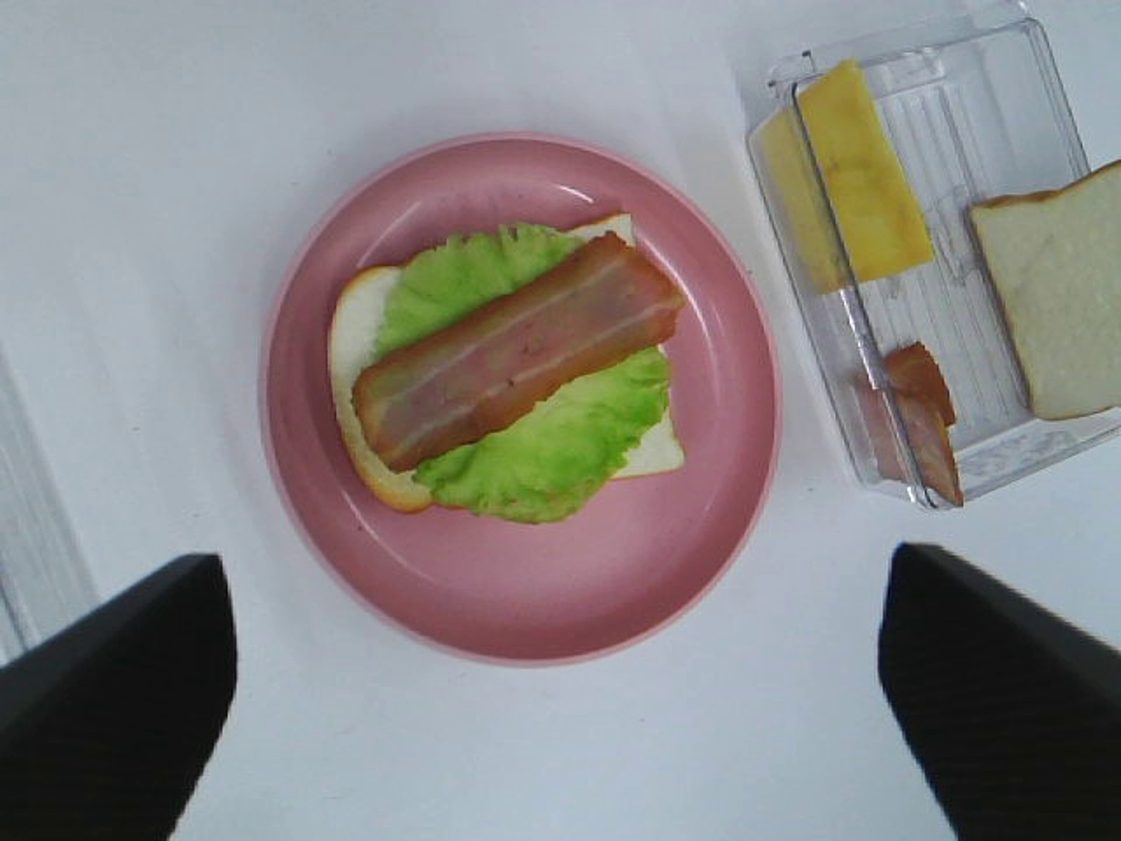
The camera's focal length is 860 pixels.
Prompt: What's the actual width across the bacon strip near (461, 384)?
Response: 42 millimeters

